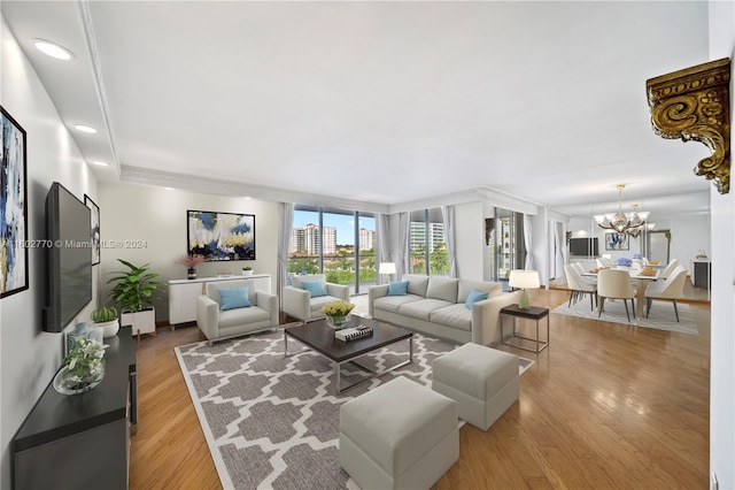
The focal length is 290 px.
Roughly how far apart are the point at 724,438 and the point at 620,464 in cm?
121

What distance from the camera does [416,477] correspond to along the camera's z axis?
1553mm

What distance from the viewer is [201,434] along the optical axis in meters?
2.11

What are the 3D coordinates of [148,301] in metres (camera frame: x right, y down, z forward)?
(-3.60, 0.94, 4.70)

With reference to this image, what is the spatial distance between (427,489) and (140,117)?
381 centimetres

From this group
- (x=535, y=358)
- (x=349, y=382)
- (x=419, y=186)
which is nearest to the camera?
(x=349, y=382)

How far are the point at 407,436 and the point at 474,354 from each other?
120 cm

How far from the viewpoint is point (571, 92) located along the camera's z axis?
2.36 meters

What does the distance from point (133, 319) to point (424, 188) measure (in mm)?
5465

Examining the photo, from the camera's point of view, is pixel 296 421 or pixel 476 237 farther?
pixel 476 237

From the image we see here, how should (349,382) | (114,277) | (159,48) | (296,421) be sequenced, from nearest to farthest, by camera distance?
(159,48), (296,421), (349,382), (114,277)

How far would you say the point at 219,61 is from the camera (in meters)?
1.94

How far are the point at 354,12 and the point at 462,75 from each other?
952 millimetres

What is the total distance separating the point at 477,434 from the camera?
6.87 ft

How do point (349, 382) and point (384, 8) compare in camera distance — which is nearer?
point (384, 8)

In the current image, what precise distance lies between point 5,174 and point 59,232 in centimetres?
56

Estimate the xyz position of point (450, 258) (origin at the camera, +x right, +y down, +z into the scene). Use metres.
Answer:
(2.06, 0.33, 7.05)

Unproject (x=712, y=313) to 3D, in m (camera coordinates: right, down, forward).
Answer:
(1.50, 0.30, 1.24)

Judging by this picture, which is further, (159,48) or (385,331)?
(385,331)

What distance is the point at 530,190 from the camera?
637 cm

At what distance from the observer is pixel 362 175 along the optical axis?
16.2 ft

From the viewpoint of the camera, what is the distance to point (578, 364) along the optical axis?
3.25 metres

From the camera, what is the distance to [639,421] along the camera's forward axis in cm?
221
